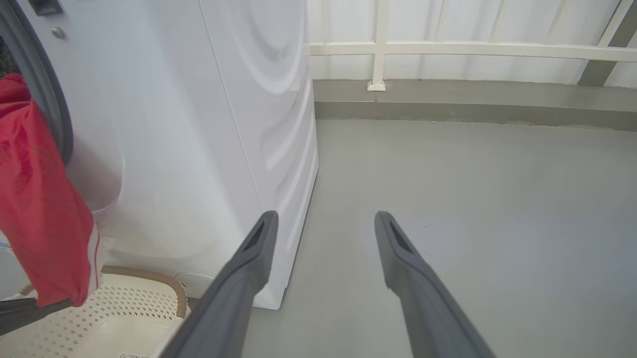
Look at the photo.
- I want to know how far the white railing at (x=448, y=49) is from the camera. (Unit: centimeters) Leave out the unit.
= 84.5
- what is distance of the basket at (x=163, y=283) to the camera
(Unit: centimeters) Leave out the unit.
= 32.8
- nearer the camera? the machine at (x=199, y=149) or the point at (x=336, y=258)
= machine at (x=199, y=149)
- I wonder if the point at (x=194, y=262) is further away from the camera than the point at (x=144, y=108).
= yes
